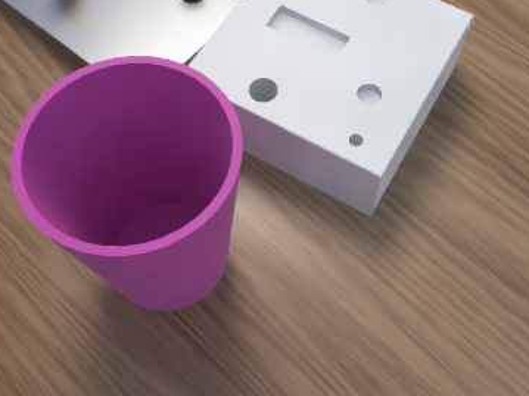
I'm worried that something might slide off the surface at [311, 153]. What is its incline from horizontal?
approx. 90 deg

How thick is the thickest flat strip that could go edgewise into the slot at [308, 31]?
approx. 1.4 cm

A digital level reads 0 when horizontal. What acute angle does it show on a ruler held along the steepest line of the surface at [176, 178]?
approx. 83 deg

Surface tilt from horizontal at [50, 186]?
approx. 83 deg

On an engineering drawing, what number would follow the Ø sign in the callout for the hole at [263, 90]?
approx. 1.2 cm

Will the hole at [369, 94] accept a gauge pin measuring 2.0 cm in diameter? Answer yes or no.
no

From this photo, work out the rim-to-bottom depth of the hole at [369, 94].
approx. 0.5 cm

